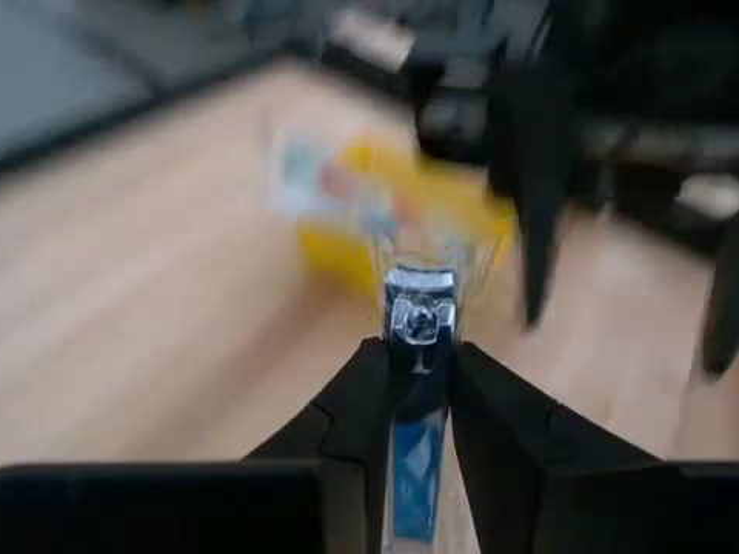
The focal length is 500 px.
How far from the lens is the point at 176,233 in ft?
1.186

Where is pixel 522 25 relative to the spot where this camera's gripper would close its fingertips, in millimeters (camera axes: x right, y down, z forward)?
(38, -100, 49)

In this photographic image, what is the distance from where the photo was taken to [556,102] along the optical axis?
0.149 metres

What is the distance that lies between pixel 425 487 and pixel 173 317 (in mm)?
257

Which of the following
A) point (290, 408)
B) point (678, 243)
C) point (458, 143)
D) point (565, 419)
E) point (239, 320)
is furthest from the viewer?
point (678, 243)

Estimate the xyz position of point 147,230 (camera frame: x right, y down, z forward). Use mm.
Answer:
(-159, -34, 358)

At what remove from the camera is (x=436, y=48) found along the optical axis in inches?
7.27

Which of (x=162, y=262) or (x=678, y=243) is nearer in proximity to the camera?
(x=162, y=262)

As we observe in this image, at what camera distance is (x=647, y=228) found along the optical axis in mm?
469

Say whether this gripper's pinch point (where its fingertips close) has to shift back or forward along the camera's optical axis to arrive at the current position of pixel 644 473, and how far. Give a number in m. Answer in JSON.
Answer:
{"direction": "back", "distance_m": 0.070}

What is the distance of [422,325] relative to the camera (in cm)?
9.5

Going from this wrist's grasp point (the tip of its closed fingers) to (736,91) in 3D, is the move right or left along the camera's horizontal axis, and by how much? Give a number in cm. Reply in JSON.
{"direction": "right", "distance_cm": 9.9}

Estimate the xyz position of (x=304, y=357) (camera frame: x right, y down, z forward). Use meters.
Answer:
(-0.041, 0.051, 0.315)

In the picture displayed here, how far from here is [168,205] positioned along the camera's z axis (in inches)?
14.84

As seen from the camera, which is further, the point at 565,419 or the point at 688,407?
the point at 688,407

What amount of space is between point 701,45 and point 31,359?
34.2 centimetres

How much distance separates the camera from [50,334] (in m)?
0.293

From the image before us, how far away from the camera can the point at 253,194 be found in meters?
0.401

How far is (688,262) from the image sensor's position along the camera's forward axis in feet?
1.469

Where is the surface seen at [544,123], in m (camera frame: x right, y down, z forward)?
(0.051, -0.045, 0.145)

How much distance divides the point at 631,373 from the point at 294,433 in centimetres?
35.4

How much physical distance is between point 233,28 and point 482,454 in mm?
601

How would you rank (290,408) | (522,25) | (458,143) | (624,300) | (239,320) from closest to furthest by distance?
(522,25)
(458,143)
(290,408)
(239,320)
(624,300)

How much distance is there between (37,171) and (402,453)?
39.6 centimetres

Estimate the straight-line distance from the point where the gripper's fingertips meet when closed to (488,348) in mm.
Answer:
249
